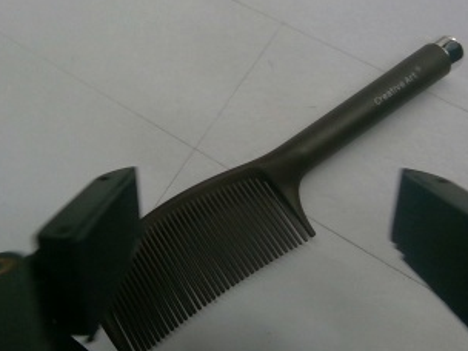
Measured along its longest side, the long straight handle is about 4 inches.
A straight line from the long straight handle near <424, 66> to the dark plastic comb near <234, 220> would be 5 inches long.
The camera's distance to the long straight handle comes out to 6 inches.
